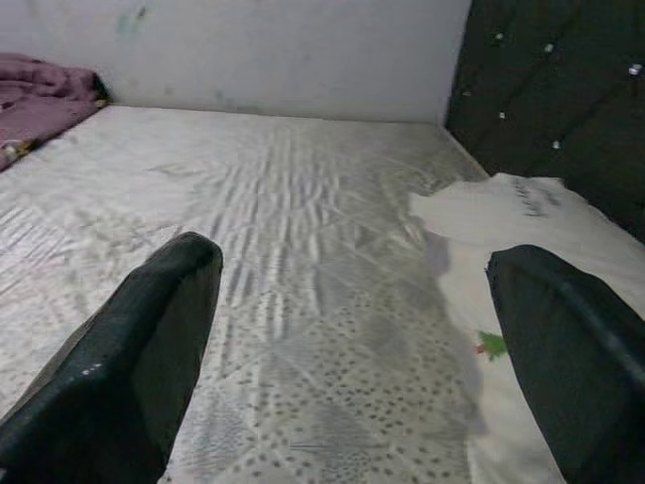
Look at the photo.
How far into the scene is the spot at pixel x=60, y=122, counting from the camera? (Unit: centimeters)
124.7
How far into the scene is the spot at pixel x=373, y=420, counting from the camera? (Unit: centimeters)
50.4
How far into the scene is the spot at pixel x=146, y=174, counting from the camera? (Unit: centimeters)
103.2
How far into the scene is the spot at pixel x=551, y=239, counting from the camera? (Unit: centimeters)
58.1
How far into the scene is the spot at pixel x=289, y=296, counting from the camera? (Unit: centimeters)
68.4
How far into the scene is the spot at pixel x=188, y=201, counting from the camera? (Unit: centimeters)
93.5
